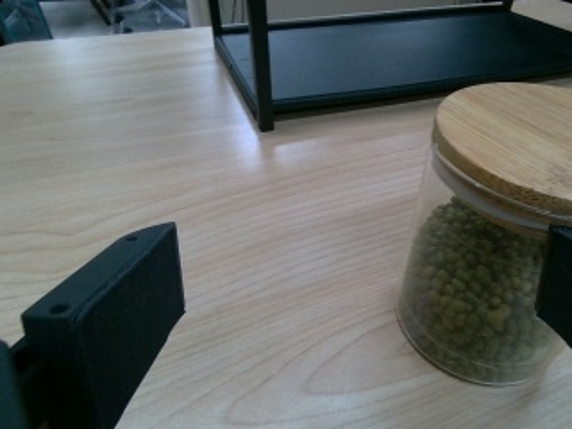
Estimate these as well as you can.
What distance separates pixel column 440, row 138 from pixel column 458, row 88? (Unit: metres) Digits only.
0.255
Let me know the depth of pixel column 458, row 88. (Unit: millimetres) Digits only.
321
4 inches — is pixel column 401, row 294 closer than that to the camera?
no
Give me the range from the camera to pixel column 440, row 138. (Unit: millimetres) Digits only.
106
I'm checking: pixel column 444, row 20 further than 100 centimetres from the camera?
no
